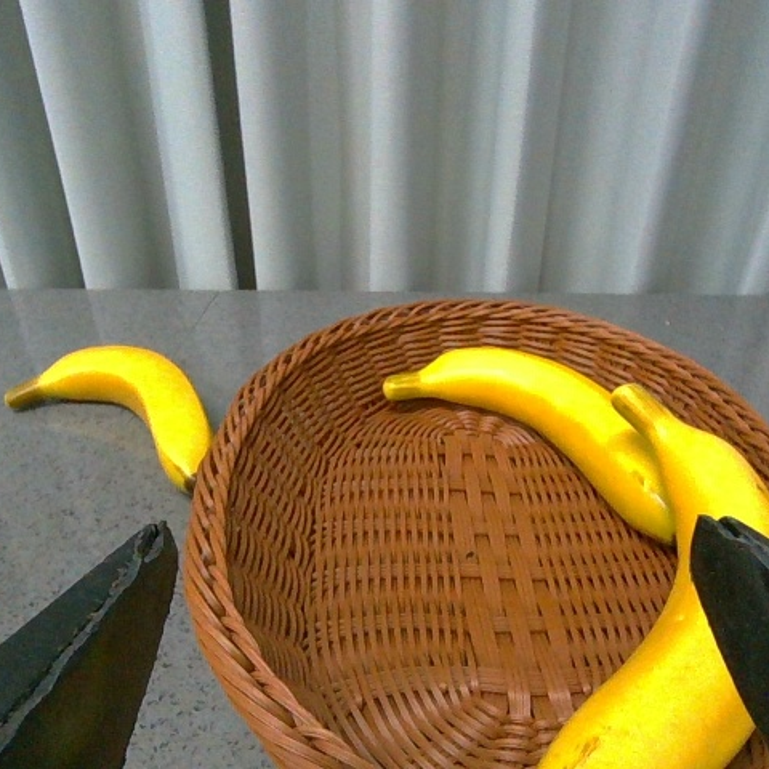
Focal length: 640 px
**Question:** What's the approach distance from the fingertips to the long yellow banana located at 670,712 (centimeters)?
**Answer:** 3.6 cm

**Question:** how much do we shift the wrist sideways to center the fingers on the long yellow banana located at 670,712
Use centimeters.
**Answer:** 8.1 cm to the right

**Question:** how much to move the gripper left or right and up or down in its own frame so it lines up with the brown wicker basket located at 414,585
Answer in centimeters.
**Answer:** 1.4 cm to the right, 14.5 cm down

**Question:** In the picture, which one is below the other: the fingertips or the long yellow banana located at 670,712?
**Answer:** the long yellow banana located at 670,712

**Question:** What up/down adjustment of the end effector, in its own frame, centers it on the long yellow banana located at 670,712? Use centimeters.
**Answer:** 10.2 cm down

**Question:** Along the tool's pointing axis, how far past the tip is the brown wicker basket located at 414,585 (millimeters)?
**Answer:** 125 mm

